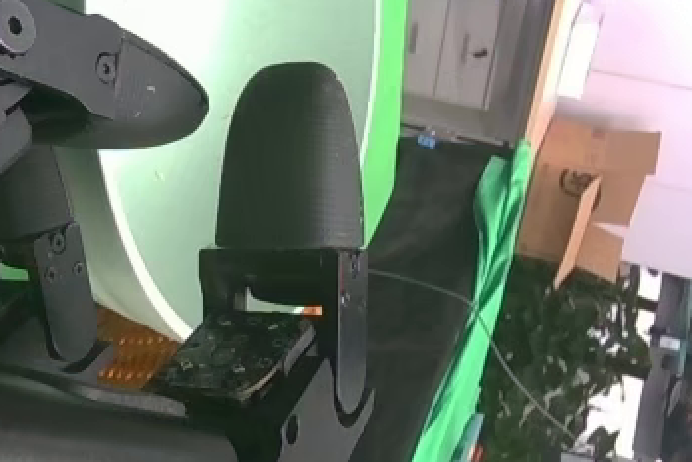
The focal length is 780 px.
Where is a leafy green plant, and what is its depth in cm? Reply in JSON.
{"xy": [569, 341], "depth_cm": 408.4}
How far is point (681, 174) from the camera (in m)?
2.37
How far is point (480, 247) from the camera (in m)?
1.15
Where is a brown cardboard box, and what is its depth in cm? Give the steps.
Position in the image: (591, 172)
Endpoints: (568, 276), (604, 129)
Apparent size = √((604 - 568)² + (276 - 129)²) = 151 px
Real size ≈ 44.7 cm
Distance from the camera = focal length × real size / apparent size = 780 × 44.7 / 151 = 230.9 cm
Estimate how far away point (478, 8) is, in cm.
205.0
